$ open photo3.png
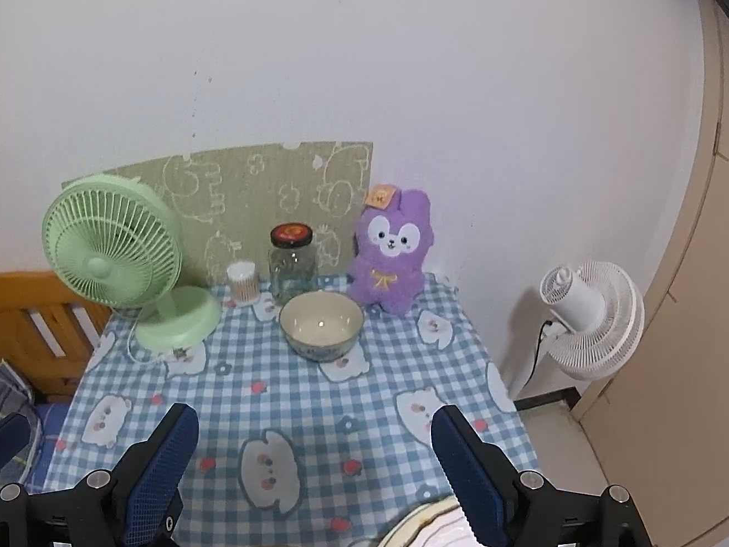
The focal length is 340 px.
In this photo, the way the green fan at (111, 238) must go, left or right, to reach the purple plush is right.
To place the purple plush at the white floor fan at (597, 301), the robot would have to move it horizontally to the right in the image.
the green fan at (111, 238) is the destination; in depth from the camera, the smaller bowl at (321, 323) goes closer
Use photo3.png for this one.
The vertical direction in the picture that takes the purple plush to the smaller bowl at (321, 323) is down.
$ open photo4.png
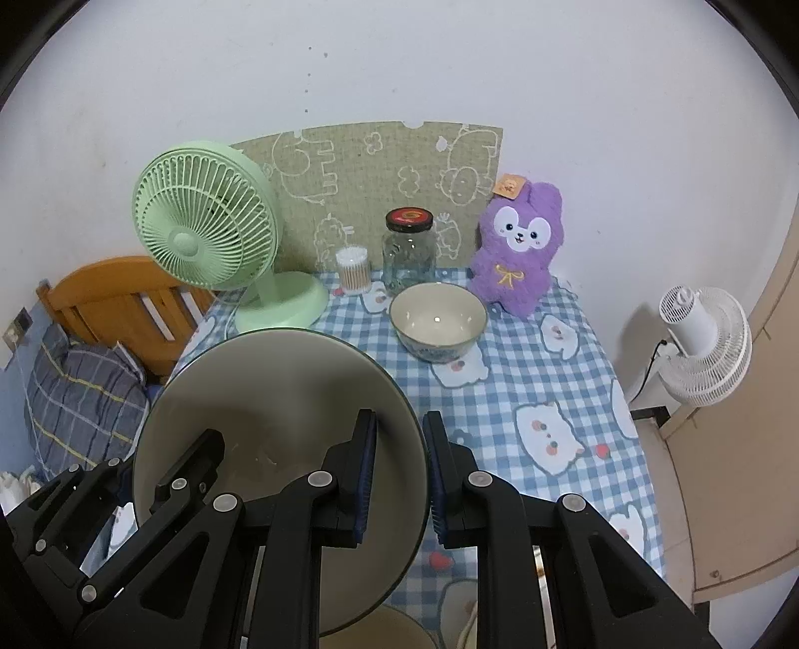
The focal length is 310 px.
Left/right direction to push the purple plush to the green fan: left.
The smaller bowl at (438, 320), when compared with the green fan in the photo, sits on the right.
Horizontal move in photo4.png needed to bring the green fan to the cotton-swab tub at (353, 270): right.
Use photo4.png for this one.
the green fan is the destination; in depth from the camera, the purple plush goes closer
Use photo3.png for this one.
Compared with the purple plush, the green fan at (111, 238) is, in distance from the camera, closer.
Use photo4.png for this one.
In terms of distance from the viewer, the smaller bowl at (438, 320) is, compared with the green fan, farther.
